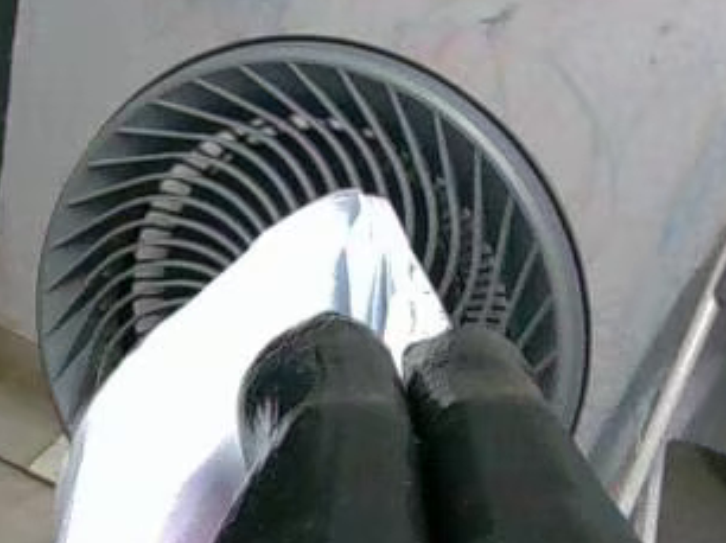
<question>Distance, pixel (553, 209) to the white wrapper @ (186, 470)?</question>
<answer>31.8 cm</answer>
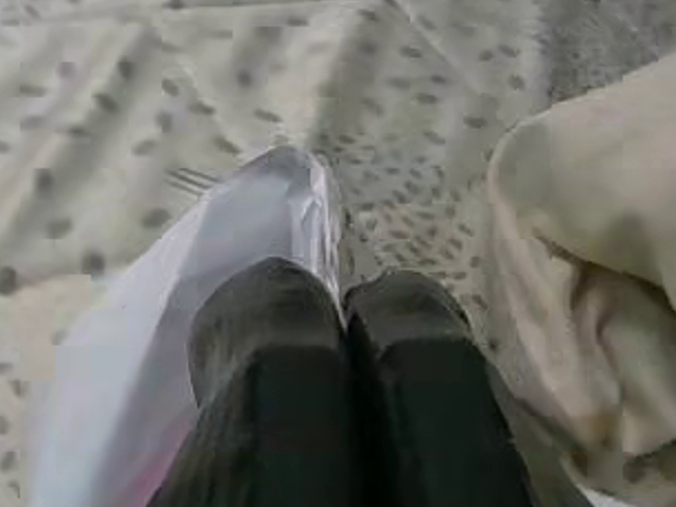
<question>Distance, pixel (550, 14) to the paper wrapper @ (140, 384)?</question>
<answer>30.5 cm</answer>
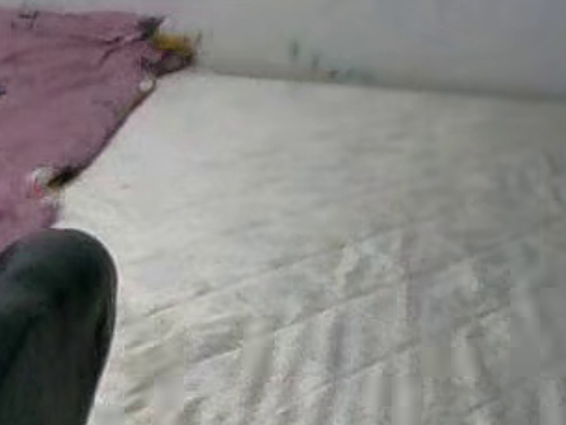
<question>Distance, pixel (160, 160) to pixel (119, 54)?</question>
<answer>37.7 cm</answer>
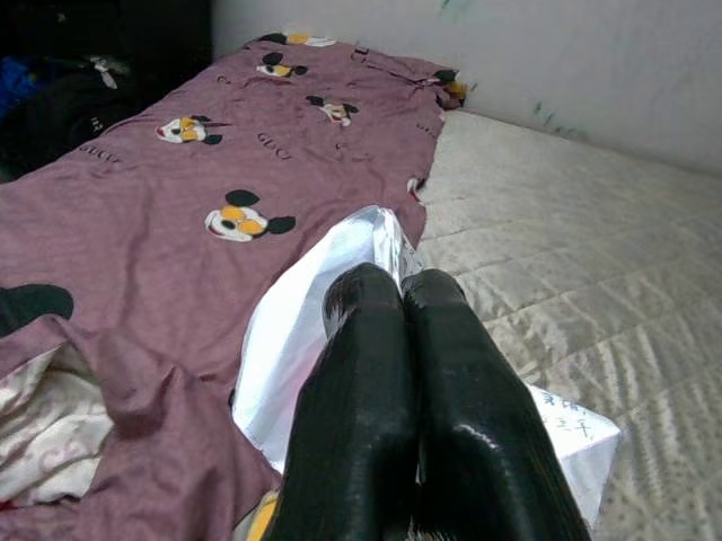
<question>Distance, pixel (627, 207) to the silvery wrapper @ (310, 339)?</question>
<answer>107.7 cm</answer>
